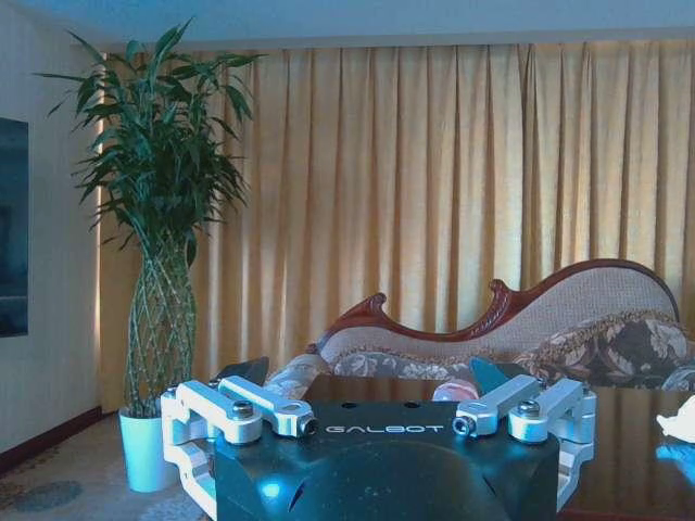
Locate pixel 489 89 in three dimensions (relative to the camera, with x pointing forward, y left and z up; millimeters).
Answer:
(2548, -834, 1050)

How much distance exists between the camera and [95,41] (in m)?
2.465

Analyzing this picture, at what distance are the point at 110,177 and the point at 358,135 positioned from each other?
4.562 ft

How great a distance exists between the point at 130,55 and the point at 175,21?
725 mm

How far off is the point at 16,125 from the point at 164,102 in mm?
637

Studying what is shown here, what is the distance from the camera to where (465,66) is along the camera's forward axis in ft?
8.394

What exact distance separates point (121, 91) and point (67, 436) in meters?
1.950

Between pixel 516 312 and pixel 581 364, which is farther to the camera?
pixel 516 312

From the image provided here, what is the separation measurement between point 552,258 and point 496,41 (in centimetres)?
132.1

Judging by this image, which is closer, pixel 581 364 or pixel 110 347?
pixel 581 364

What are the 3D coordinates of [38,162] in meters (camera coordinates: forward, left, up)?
(2.270, 1.666, 0.550)

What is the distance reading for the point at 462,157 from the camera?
2567mm

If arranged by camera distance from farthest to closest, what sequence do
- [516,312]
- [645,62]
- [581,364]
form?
[645,62] > [516,312] > [581,364]

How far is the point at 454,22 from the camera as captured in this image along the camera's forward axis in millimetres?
2227

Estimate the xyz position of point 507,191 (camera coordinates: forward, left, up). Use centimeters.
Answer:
(251.3, -92.9, 43.2)

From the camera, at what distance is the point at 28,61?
2.194 metres

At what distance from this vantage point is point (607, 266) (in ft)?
6.499

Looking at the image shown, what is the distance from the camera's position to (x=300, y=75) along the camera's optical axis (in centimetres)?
265.0

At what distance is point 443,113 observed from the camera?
257.1 cm

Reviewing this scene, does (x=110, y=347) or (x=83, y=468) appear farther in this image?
(x=110, y=347)

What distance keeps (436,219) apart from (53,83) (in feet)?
7.532

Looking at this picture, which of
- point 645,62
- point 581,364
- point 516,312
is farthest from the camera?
point 645,62

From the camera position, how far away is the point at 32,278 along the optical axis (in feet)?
7.360
